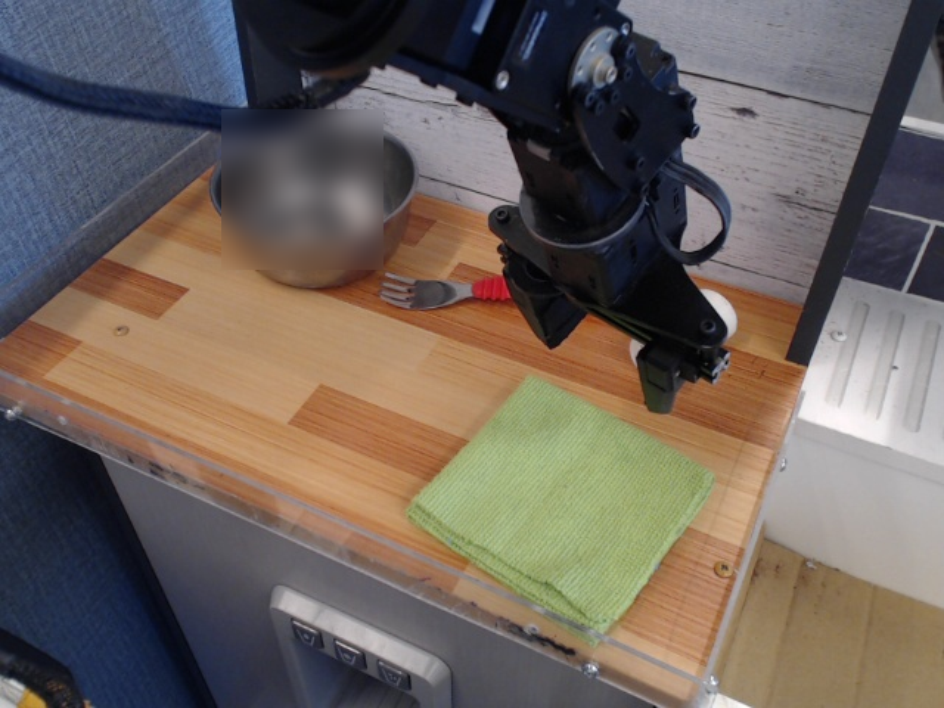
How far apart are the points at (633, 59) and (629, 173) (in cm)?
3.7
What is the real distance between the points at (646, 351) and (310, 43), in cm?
18.8
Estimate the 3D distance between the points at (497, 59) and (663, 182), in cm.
10.7
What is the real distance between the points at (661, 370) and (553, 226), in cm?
7.0
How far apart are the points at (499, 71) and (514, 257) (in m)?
0.153
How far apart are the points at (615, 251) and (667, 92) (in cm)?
5.4
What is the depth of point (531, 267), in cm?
34.5
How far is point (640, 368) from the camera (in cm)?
32.4
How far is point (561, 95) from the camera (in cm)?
21.8
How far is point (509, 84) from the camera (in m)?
0.203
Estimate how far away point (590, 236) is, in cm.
27.2
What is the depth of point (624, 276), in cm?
30.4
